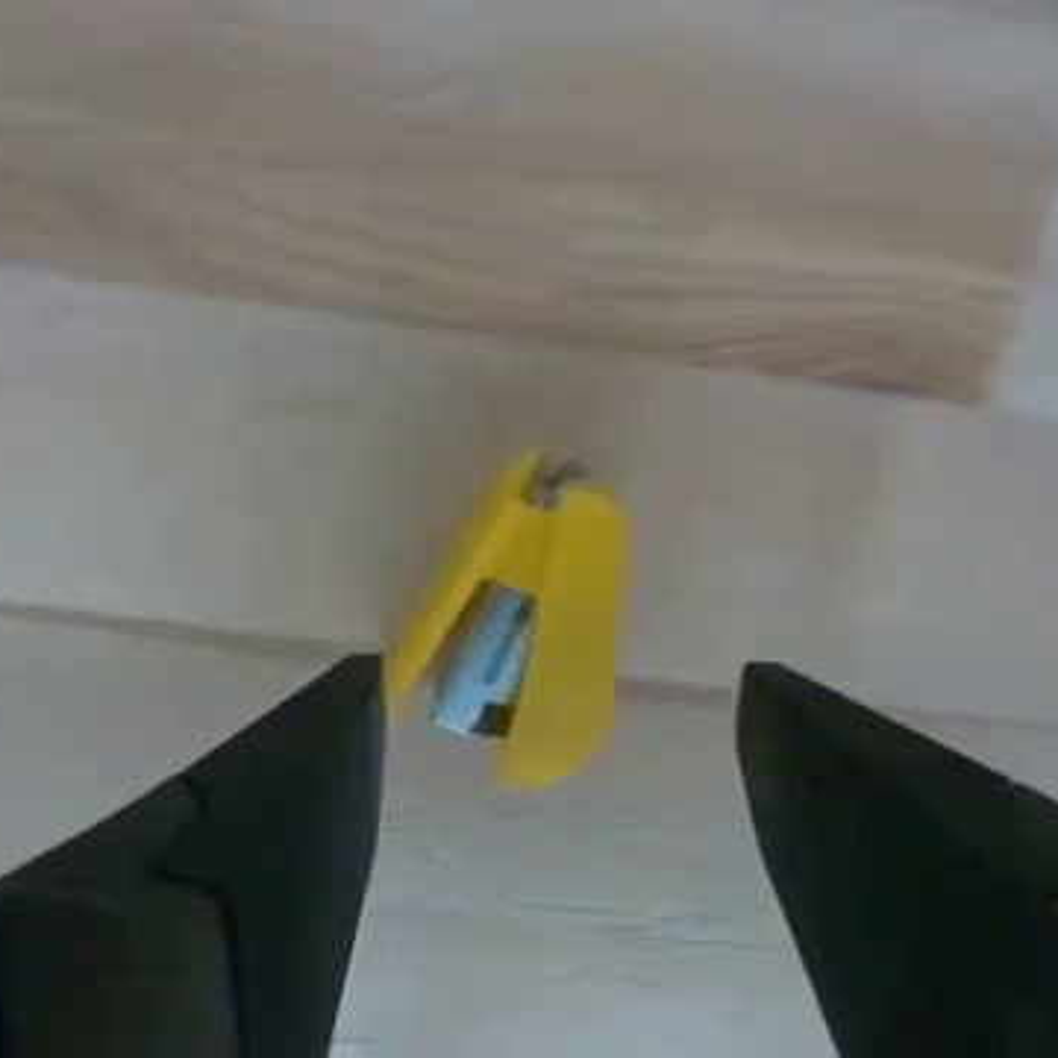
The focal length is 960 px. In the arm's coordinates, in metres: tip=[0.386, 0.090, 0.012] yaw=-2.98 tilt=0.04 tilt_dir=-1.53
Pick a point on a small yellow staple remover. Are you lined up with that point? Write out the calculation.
Small yellow staple remover: at (518, 624)
Spot straight below the gripper: (561, 655)
Gap right in the image ~ -0.005 m
Gap up in the image ~ 0.004 m
Image right, in the arm's axes = (cos(yaw), sin(yaw)) = (cos(-2.98), sin(-2.98)) = (-0.987, -0.161)
Image up, in the arm's axes = (-sin(yaw), cos(yaw)) = (0.161, -0.987)
Move = gap right * image right + gap up * image up = -0.005 * (-0.987, -0.161) + 0.004 * (0.161, -0.987) = (0.006, -0.003) m
New position = tip + move = (0.386, 0.090) + (0.006, -0.003) = (0.392, 0.087) m
Distance to move = sqrt(0.006**2 + (-0.003)**2) = 0.007 m
Lined up (within 0.02 m)? 0.007 < 0.02, so yes
